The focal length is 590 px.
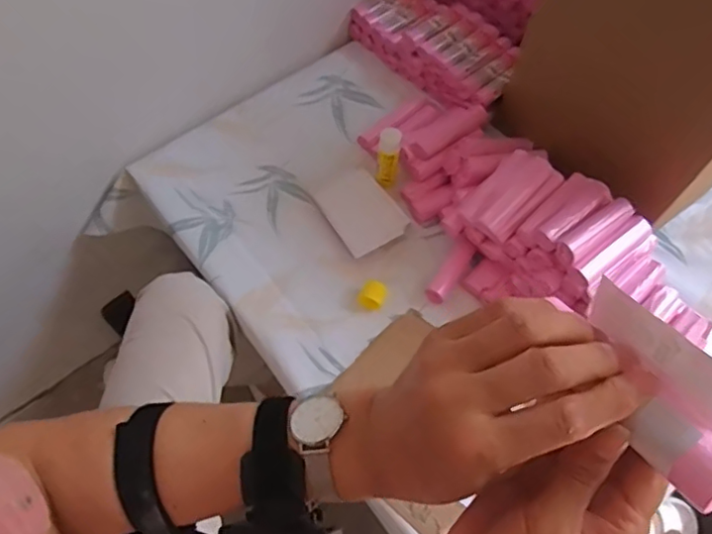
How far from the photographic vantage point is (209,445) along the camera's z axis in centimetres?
34.7

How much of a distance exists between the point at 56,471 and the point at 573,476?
11.32 inches

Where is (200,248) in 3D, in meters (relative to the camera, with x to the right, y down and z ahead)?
(-0.207, -0.025, 0.793)

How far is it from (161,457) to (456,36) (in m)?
0.771

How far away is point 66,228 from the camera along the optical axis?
2.813ft

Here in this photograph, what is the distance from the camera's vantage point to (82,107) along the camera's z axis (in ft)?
2.359

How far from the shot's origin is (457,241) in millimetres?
800

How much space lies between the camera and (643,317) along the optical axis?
277 mm

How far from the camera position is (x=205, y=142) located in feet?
2.928

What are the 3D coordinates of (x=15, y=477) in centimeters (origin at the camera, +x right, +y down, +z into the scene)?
(-18.7, 11.5, 32.8)

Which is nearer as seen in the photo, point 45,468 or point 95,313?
point 45,468

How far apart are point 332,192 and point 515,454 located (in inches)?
24.55

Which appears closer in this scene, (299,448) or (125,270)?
(299,448)

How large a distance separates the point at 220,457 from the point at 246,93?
69.8 cm

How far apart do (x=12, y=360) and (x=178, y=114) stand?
525 mm

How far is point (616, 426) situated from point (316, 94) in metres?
0.763

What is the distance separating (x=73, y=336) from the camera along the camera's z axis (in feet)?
3.489

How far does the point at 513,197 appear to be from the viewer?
73.0cm

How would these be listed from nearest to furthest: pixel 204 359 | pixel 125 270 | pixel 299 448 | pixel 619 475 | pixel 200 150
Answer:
pixel 619 475, pixel 299 448, pixel 204 359, pixel 200 150, pixel 125 270

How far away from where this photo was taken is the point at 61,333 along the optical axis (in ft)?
3.439

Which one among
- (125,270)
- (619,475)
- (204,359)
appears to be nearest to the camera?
(619,475)

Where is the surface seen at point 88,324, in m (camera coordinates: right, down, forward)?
(-0.478, 0.103, 1.067)

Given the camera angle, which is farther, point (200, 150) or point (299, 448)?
point (200, 150)
